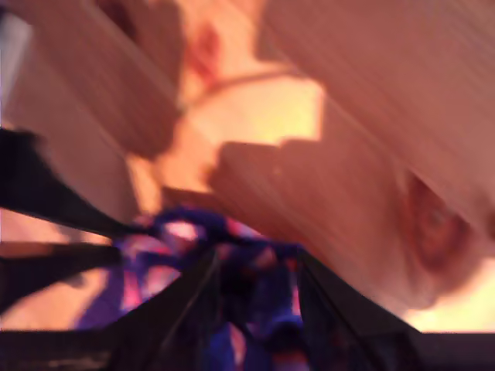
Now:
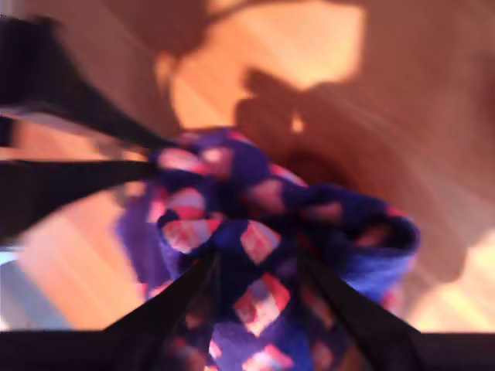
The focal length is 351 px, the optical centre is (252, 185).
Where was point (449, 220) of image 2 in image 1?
hidden
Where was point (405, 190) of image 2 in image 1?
hidden
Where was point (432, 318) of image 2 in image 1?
out of view
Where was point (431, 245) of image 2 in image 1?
hidden
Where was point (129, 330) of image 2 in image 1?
on the gripper
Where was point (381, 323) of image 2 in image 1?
on the gripper
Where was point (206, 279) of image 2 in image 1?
on the gripper
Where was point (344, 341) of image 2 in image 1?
on the gripper
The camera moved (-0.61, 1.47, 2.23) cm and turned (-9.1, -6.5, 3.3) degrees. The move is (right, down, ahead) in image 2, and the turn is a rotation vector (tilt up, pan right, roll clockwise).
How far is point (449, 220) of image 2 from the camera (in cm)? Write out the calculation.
Same point in image 1: hidden, so can't triangulate
Depth by eye ≈ 13.8 cm
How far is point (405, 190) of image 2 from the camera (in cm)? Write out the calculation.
Same point in image 1: hidden, so can't triangulate
Depth by eye ≈ 14.2 cm
